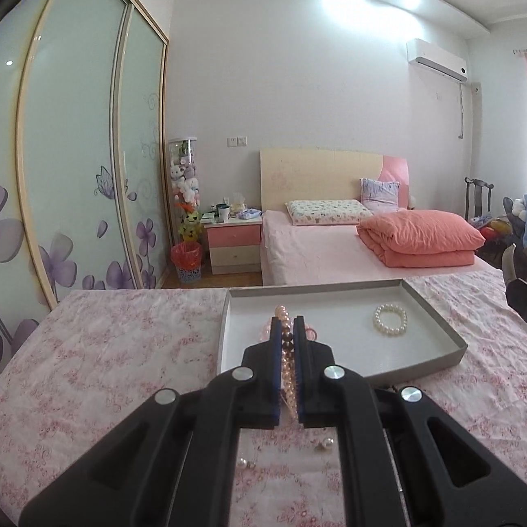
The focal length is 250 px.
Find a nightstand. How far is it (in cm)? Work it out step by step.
Position in the image: (235, 241)
Edges: (232, 218), (236, 273)
Size in pixels = √((236 - 232)² + (273 - 218)²) = 55 px
Real size ≈ 46.0 cm
Distance = focal length × real size / size in pixels = 250 × 46.0 / 55 = 209.1 cm
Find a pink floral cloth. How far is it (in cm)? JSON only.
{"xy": [103, 351], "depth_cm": 28.9}
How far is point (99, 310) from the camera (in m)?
0.383
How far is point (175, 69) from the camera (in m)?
1.596
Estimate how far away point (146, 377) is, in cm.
26.2
